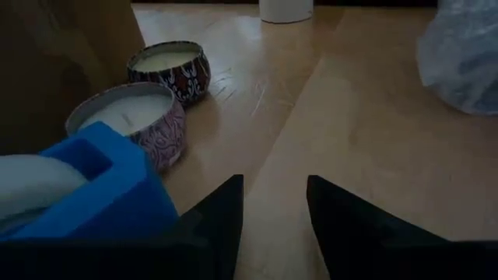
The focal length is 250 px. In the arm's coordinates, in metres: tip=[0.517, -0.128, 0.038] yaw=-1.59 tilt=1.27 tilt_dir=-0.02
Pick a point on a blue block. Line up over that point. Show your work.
Blue block: pixel (94, 195)
Going straight down, the gripper lands at: (272, 216)
Offset right in the image ≈ -0.057 m
Offset up in the image ≈ -0.024 m (as if seen from straight overhead; perspective puts the point's pixel above the landing spot)
Image right, in the arm's axes = (cos(yaw), sin(yaw)) = (cos(-1.59), sin(-1.59)) = (-0.019, -1.000)
Image up, in the arm's axes = (-sin(yaw), cos(yaw)) = (1.000, -0.019)
Move = offset right × image right + offset up × image up = -0.057 × (-0.019, -1.000) + (-0.024) × (1.000, -0.019) = (-0.023, 0.057) m
Target = tip + move = (0.517, -0.128) + (-0.023, 0.057) = (0.494, -0.071) m
Distance to move = √((-0.023)² + 0.057²) = 0.061 m
Lined up before moving (within 0.02 m)? 0.061 ≥ 0.02, so no
